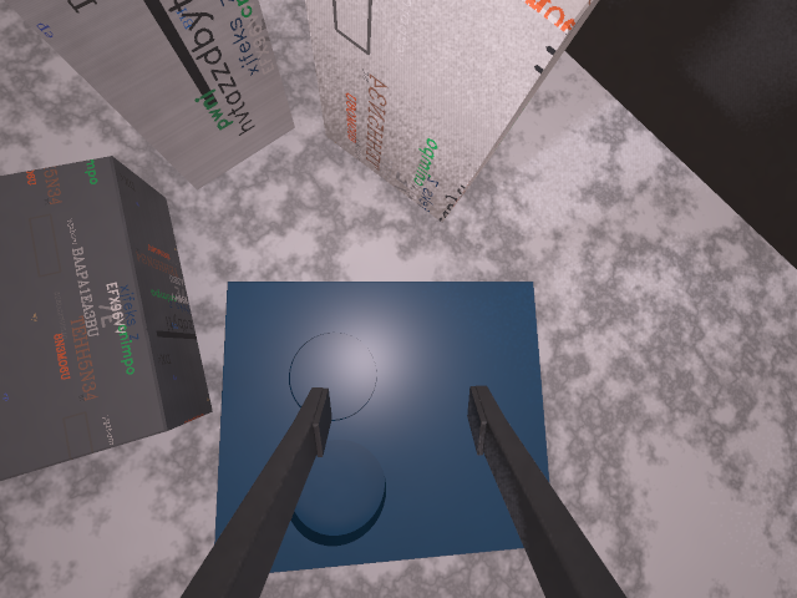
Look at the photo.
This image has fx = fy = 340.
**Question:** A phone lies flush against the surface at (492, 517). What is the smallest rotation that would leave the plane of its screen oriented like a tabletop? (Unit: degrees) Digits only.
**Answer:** 0

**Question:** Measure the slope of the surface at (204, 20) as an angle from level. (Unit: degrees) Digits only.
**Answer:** 90

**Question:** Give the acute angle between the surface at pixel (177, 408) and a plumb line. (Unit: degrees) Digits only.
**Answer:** 0

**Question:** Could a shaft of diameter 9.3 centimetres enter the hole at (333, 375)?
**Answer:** No

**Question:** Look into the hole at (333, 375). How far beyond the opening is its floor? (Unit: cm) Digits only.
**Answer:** 0.3

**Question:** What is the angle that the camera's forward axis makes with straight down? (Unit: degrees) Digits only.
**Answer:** 11

